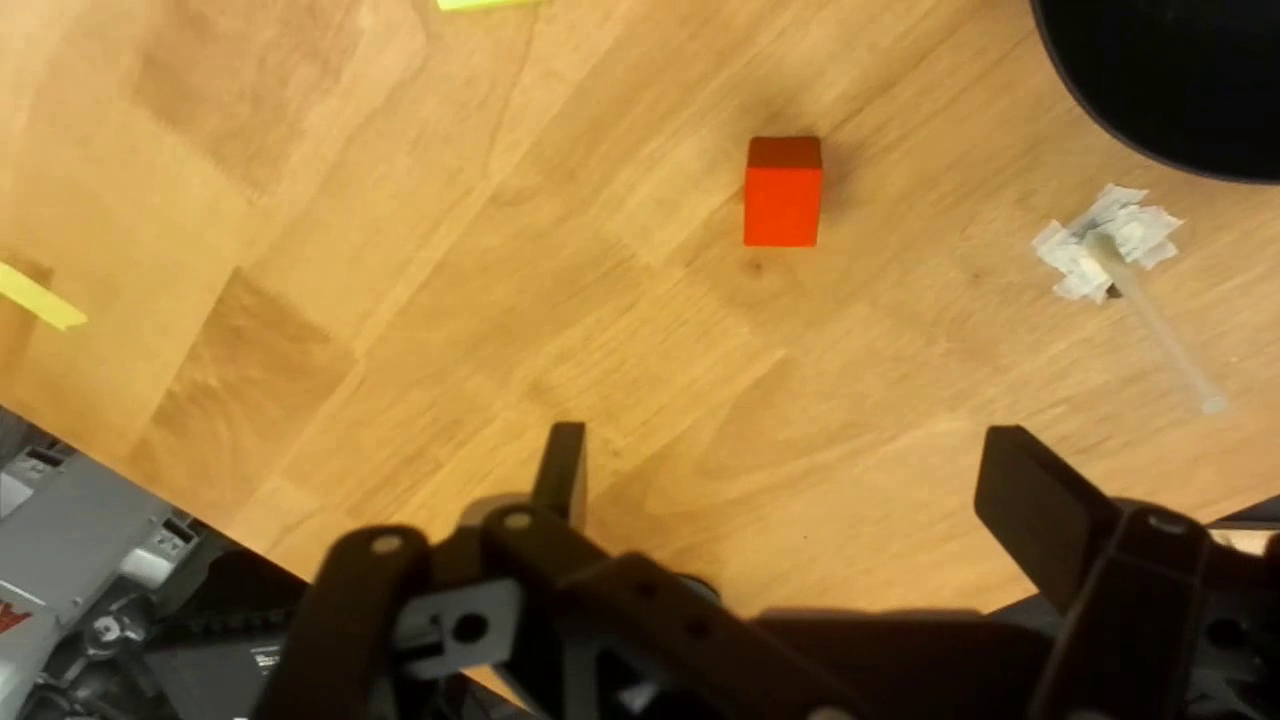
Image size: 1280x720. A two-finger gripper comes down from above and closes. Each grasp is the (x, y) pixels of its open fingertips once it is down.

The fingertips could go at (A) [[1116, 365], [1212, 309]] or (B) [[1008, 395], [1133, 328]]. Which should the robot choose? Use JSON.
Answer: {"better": "A", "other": "misses"}

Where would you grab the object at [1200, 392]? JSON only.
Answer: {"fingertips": [[1121, 359], [1213, 315]]}

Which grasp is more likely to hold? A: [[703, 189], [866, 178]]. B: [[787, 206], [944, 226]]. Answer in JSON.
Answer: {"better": "A", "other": "finger_hits_object"}

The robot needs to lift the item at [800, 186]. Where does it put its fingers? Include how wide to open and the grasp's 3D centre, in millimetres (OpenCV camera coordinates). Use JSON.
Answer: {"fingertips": [[721, 180], [844, 184]], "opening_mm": 49, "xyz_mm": [56, -74, 298]}

